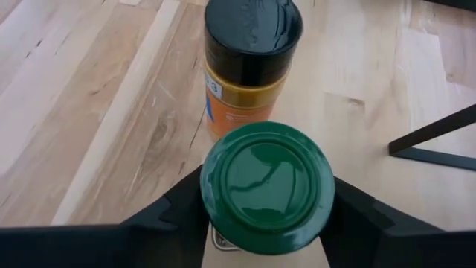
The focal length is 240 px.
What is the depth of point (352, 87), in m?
0.23
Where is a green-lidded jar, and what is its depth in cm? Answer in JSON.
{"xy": [266, 182], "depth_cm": 7.8}
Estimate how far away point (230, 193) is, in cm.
7.7
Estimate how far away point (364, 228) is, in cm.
6.5
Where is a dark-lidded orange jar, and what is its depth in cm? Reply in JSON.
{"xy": [253, 27], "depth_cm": 10.3}
